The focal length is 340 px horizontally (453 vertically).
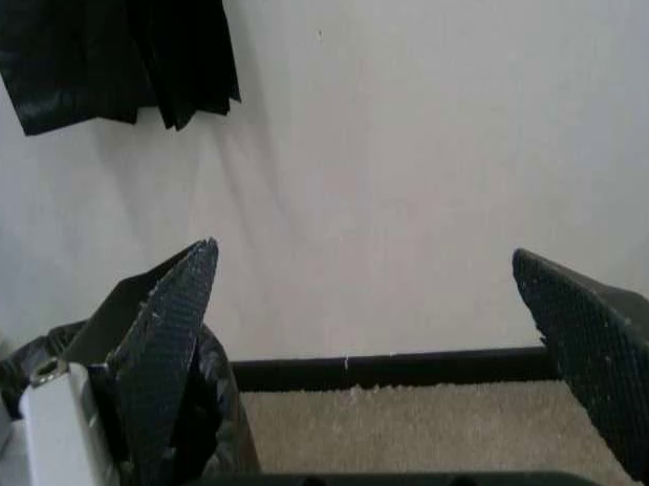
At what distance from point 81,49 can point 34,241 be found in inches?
12.37

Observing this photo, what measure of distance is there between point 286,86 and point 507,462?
0.52m

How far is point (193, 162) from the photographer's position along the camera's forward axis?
49.4 cm

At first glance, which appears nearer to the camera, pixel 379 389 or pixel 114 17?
pixel 114 17

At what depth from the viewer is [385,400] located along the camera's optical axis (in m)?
0.60

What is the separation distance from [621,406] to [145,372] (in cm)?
11.1

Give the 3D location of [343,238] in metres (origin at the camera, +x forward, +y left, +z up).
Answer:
(0.525, -0.027, 0.005)

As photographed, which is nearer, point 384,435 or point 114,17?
point 114,17

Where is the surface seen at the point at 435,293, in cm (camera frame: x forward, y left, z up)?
(55.0, -17.8, -6.1)

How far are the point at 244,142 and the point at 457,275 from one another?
0.36m

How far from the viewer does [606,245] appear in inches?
19.85

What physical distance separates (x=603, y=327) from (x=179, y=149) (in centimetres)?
50.6

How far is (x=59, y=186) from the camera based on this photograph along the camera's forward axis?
52.0cm

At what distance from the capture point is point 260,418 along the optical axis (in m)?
0.60

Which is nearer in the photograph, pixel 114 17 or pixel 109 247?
pixel 114 17

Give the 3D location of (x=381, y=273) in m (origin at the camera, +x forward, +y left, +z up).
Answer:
(0.543, -0.088, -0.037)

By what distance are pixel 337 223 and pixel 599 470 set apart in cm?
45.7

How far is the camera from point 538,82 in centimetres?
43.1

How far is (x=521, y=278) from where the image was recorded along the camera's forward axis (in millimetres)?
118

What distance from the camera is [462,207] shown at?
49.6 cm

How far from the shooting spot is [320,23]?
16.59 inches
